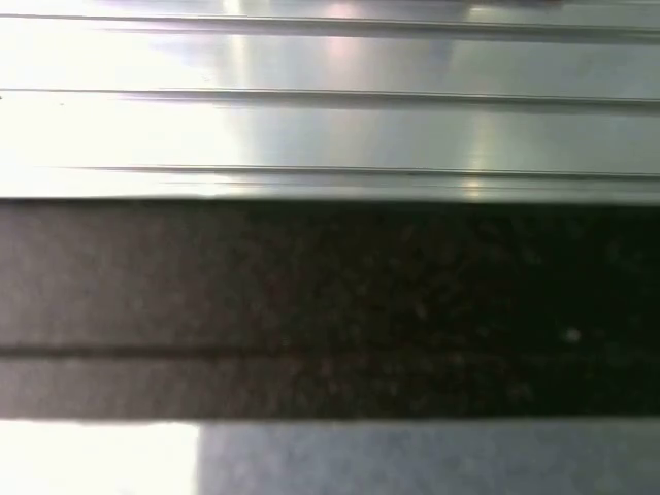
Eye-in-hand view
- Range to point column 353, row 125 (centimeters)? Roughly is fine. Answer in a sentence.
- In camera coordinates, point column 353, row 125 has a depth of 21 centimeters.
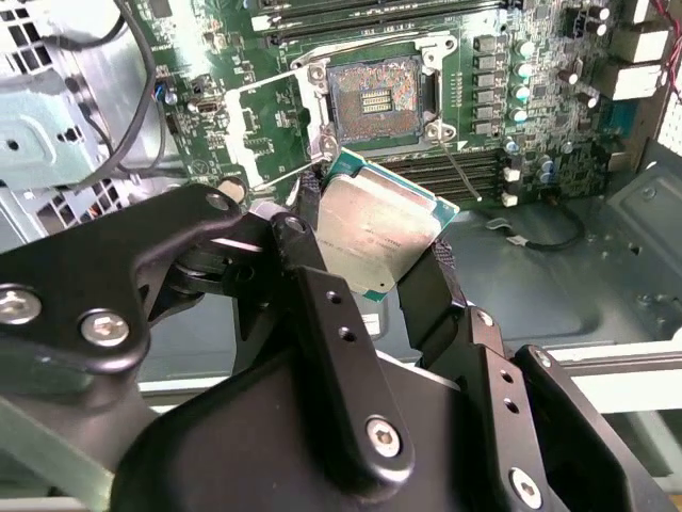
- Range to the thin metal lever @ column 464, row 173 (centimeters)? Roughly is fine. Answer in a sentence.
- In camera coordinates, the thin metal lever @ column 464, row 173 has a depth of 30 centimeters.
